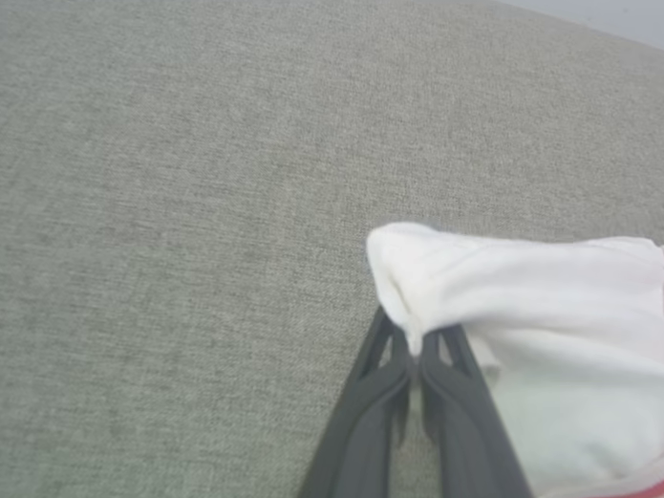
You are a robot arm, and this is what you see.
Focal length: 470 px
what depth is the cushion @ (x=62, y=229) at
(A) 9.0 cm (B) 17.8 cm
(B) 17.8 cm
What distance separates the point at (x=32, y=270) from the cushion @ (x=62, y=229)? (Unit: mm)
17 mm
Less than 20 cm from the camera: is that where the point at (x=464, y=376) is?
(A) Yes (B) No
(A) Yes
